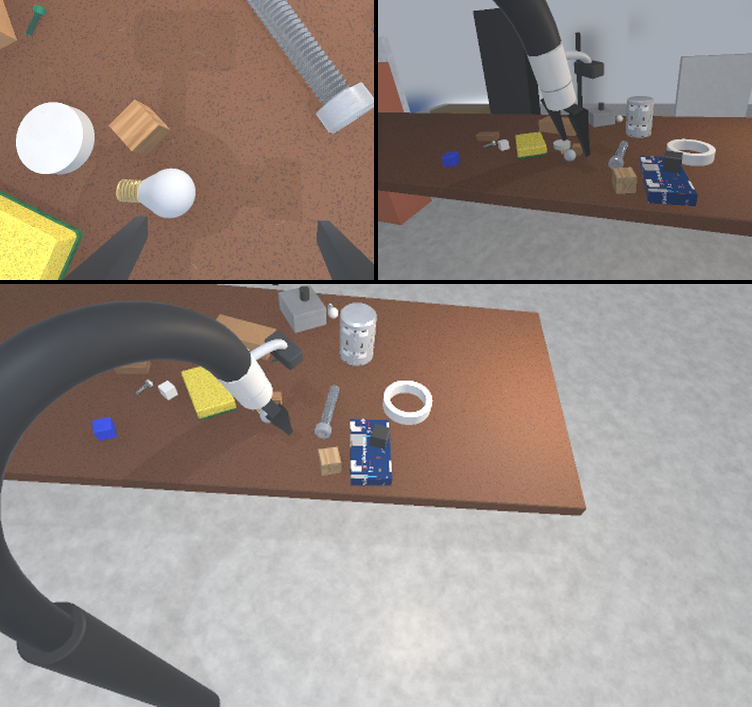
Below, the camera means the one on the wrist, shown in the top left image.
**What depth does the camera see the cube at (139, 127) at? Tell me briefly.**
Somewhere near 198 millimetres.

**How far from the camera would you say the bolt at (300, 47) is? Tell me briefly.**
It's roughly 175 millimetres from the lens.

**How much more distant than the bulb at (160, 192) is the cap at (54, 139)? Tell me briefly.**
By about 42 millimetres.

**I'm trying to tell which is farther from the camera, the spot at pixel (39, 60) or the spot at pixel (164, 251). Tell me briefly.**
Probably the spot at pixel (39, 60).

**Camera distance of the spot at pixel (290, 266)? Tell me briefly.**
That's 184 millimetres.

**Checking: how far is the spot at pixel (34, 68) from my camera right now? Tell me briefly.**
I'd estimate 253 millimetres.

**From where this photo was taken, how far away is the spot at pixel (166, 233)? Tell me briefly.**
Roughly 209 millimetres.

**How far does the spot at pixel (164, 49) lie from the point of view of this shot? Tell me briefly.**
Close to 225 millimetres.

